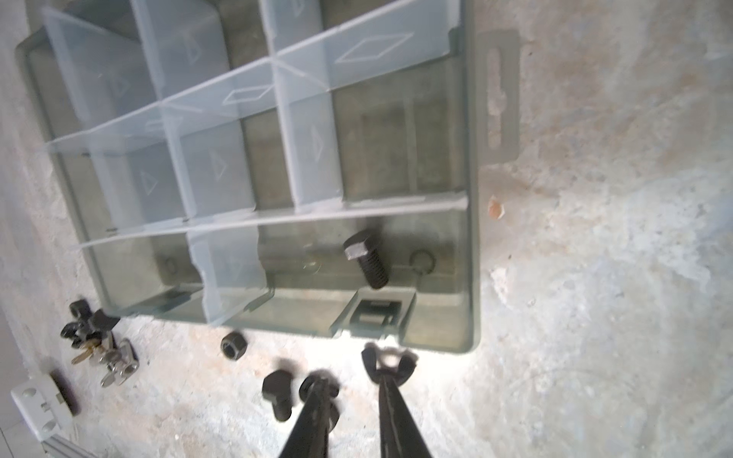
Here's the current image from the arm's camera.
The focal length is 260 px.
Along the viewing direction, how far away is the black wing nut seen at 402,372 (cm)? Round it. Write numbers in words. eighteen centimetres
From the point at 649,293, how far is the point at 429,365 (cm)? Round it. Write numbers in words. twelve centimetres
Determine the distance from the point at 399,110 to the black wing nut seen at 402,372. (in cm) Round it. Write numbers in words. sixteen centimetres
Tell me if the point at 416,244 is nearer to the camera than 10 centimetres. no
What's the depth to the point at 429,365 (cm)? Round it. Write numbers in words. eighteen centimetres
